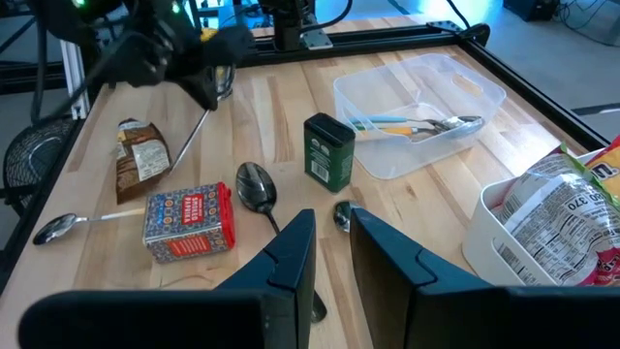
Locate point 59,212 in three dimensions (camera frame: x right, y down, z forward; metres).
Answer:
(-0.298, 0.048, 0.374)

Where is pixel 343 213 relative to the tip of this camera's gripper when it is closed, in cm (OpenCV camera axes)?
(2.9, 2.8, 25.0)

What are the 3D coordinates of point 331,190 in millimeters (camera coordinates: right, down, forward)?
(29, 22, 388)

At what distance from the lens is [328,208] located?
0.376 metres

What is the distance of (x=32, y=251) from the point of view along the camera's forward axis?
337mm

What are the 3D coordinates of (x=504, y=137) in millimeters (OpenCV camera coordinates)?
(291, -52, 465)

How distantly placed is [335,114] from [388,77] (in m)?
0.160

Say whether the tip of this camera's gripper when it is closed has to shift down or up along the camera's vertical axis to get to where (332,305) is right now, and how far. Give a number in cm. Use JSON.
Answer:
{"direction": "down", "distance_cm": 10.7}

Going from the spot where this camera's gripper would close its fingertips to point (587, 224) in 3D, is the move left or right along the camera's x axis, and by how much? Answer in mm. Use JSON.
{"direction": "right", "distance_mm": 188}

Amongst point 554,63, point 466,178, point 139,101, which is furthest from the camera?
point 554,63

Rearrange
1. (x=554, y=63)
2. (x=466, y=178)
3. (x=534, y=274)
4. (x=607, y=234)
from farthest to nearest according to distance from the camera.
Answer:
(x=554, y=63), (x=466, y=178), (x=534, y=274), (x=607, y=234)

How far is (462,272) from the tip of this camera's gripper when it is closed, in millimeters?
51

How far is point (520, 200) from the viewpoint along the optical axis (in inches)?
10.42

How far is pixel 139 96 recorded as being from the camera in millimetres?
554

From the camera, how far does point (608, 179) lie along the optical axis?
26.4 centimetres

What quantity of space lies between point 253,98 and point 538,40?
3097mm

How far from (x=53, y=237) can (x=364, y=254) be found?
38.8 centimetres

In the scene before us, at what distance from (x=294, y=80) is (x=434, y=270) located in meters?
0.556

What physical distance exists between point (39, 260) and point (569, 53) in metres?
3.324

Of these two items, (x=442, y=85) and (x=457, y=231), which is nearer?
(x=457, y=231)

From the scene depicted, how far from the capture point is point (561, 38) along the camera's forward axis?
2.654 meters

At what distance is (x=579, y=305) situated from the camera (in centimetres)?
3.5

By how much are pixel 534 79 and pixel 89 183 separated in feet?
8.794

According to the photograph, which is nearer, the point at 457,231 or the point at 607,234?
the point at 607,234

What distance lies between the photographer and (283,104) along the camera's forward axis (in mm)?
530

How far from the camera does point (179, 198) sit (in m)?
0.333

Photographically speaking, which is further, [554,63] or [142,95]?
[554,63]
